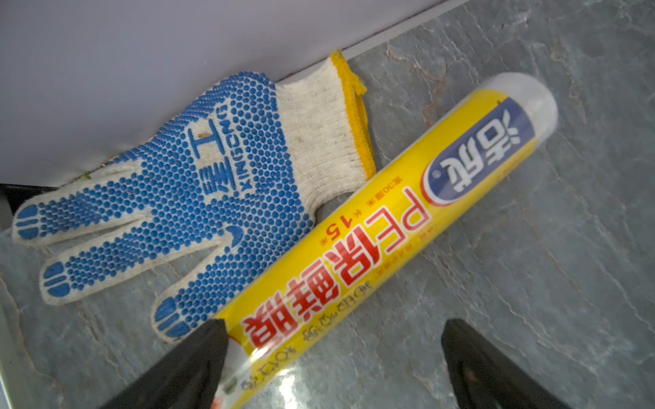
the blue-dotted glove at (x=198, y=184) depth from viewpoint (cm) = 13
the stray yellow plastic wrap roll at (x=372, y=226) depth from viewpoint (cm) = 10
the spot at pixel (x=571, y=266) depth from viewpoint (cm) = 13
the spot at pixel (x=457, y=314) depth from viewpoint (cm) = 13
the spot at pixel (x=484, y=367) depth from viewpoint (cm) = 6
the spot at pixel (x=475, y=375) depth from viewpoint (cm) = 7
